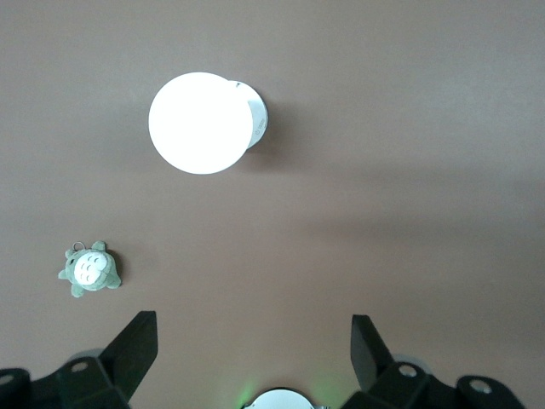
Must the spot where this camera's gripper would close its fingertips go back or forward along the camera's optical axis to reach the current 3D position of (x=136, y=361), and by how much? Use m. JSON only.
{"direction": "back", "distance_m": 0.035}

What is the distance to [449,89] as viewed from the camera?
0.558 m

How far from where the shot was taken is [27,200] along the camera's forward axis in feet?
2.103

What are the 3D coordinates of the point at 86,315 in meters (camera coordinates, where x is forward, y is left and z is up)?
(0.696, 0.401, -0.229)

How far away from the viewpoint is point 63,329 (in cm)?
70.7

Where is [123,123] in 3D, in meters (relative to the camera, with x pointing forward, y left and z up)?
(0.598, 0.277, 0.153)

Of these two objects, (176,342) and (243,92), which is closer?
(243,92)

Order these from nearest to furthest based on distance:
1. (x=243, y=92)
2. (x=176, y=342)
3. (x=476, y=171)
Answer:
(x=243, y=92), (x=476, y=171), (x=176, y=342)

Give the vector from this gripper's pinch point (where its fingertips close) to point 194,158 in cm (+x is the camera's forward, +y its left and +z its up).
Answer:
(21.0, 8.1, 11.8)

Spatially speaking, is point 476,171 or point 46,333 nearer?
point 476,171

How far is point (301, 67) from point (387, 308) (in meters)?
0.486

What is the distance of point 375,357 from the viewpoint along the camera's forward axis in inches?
4.52

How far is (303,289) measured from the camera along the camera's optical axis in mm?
657

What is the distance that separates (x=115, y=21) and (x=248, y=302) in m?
0.564

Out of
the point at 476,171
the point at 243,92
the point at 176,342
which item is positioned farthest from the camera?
the point at 176,342

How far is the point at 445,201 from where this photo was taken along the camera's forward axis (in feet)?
1.976

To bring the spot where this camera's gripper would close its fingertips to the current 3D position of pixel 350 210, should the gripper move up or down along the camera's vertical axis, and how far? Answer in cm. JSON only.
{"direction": "up", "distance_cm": 5.9}

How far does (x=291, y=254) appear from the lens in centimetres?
64.1

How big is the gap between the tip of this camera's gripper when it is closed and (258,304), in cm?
52.4

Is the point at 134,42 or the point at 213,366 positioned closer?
the point at 134,42

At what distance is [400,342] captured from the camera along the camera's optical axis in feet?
2.212

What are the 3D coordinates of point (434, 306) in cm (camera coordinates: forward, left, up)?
(65.1, -31.7, -19.5)

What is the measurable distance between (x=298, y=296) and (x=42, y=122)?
58.5cm

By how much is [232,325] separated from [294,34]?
0.563 metres

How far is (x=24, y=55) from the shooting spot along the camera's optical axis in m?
0.577

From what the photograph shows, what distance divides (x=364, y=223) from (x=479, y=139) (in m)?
0.247

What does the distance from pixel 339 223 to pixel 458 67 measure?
0.332 m
